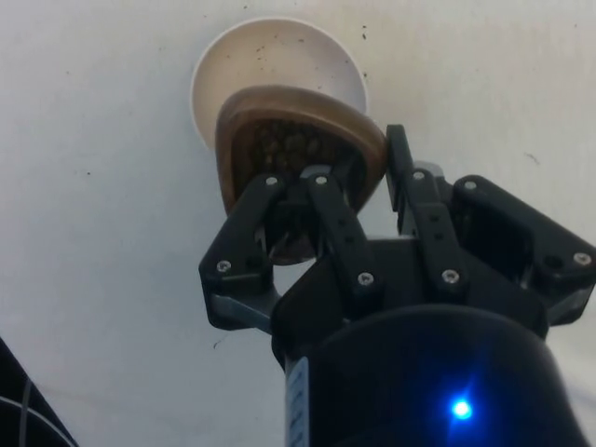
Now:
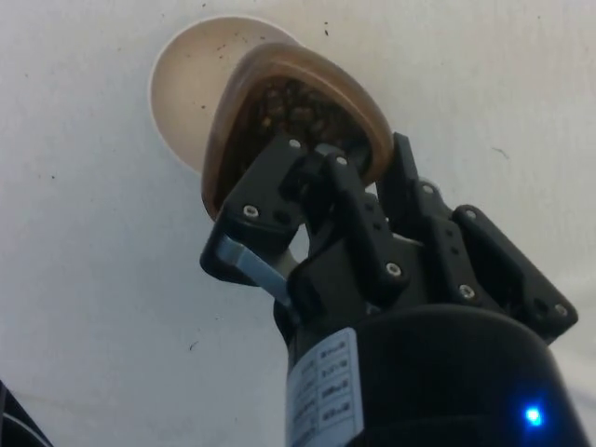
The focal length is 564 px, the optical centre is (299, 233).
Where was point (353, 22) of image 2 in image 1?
[391, 27]
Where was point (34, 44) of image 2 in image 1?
[78, 41]
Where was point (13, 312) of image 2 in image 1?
[41, 305]
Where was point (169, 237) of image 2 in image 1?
[199, 234]
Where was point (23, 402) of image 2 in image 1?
[45, 395]
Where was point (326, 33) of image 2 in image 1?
[364, 36]
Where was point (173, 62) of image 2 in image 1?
[214, 62]
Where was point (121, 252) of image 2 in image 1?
[150, 249]
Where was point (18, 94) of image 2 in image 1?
[59, 90]
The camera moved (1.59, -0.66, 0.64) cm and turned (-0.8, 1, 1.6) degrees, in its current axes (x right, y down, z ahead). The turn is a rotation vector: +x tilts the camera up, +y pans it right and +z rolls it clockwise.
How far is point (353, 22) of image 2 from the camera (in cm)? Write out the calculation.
Match in image 1: (391, 27)
Lens distortion: small
With the camera's turn undone = (391, 27) rotated by (0.8, -1, -1.6) degrees = (375, 16)
Disparity in x = 375 - 353 = 22 px
Pixels from centre = 375 - 299 = 76 px
Depth = (focal length * move right - pixels from centre * move ahead) / disparity = (564 * 1.59 - 76 * 0.64) / 22 = (896.76 - 48.64) / 22 = 848.12 / 22 = 38.6 cm
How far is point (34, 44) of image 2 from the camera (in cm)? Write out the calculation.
Match in image 1: (78, 41)
Lens distortion: small
With the camera's turn undone = (78, 41) rotated by (0.8, -1, -1.6) degrees = (60, 37)
Disparity in x = 60 - 34 = 26 px
Pixels from centre = 60 - 299 = -239 px
Depth = (focal length * move right - pixels from centre * move ahead) / disparity = (564 * 1.59 - (-239) * 0.64) / 26 = (896.76 - (-152.96)) / 26 = 1049.72 / 26 = 40.4 cm
